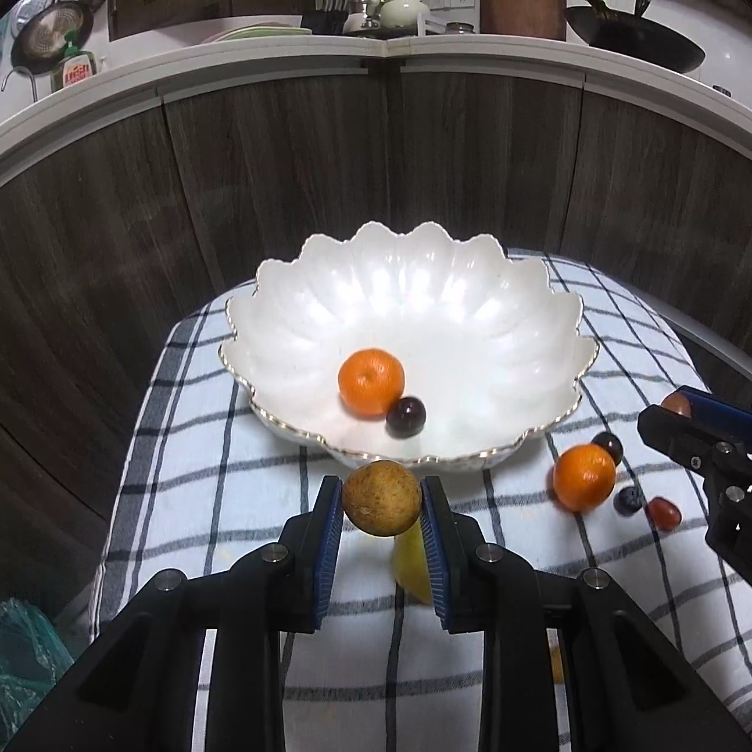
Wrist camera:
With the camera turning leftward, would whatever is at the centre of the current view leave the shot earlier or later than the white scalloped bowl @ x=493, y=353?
later
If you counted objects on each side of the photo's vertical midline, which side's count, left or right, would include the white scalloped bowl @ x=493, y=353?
right
